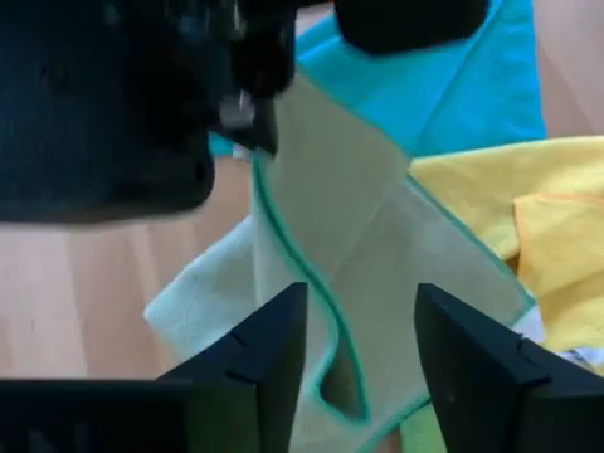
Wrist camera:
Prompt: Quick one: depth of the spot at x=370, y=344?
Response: 27.7 cm

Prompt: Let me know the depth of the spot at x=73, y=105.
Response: 7.2 cm

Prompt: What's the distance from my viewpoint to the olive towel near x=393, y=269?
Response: 28.2 cm

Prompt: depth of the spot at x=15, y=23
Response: 7.4 cm

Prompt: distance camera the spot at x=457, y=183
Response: 30.1 cm

